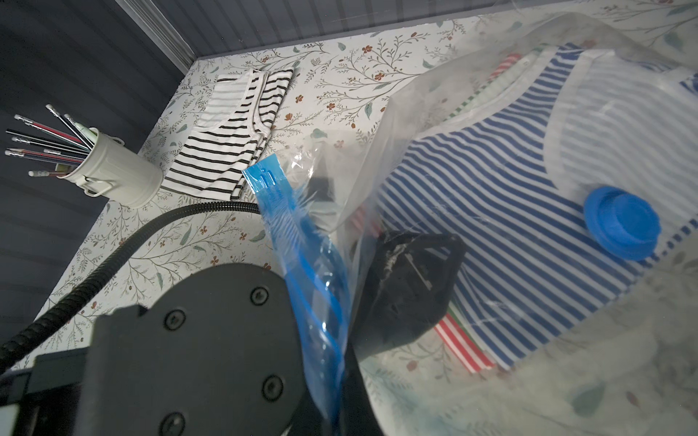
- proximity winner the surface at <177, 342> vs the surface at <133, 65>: surface at <177, 342>
